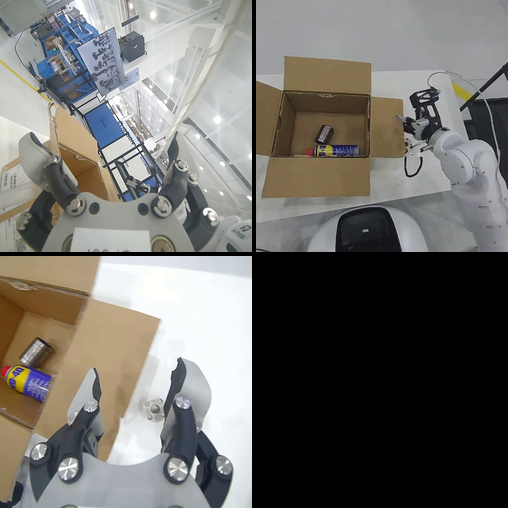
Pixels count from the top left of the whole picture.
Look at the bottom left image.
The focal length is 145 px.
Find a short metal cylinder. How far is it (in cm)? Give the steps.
Pixel: (36, 352)
Edges: (26, 365), (46, 342)
Size in pixels = √((46 − 26)² + (365 − 342)²) = 30 px
Real size ≈ 7.8 cm
Depth = focal length × real size / size in pixels = 145 × 7.8 / 30 = 37.7 cm
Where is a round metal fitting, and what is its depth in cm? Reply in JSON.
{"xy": [154, 409], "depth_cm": 33.2}
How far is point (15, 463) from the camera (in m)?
0.204
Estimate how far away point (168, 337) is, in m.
0.371
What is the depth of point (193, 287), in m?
0.382
